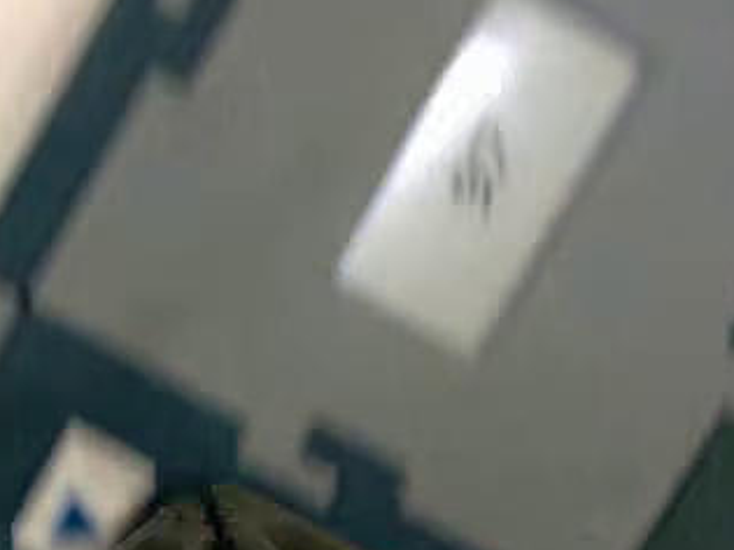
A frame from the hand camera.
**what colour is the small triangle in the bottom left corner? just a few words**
dark blue

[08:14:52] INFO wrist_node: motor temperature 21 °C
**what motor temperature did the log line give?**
the log gave a motor temperature of 21 °C.

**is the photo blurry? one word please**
yes

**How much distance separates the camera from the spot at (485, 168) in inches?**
6 inches

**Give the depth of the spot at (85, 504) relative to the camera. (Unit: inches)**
5 inches

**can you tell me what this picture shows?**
a blurry, tilted close-up of a flat grey surface with a shiny pale rectangle that has small dark marks on it, bordered by dark teal areas.

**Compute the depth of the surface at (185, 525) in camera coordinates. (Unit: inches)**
5 inches

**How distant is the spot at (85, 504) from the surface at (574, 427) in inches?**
3 inches

